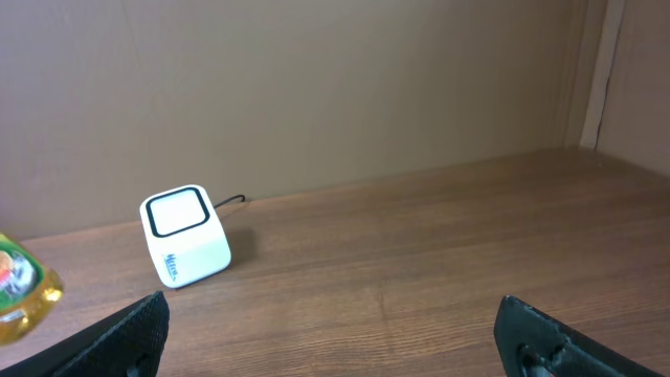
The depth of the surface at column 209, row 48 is 0.533 m.
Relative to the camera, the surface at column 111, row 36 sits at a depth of 0.510 m.
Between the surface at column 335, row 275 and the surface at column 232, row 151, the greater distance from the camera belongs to the surface at column 232, row 151.
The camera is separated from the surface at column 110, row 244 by 0.559 m.
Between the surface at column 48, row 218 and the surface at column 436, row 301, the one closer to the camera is the surface at column 436, row 301.
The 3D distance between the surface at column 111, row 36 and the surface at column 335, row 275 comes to 0.488 m.
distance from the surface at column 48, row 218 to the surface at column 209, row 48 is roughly 0.435 m
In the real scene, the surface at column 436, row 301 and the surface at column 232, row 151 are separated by 0.423 m, point to point.
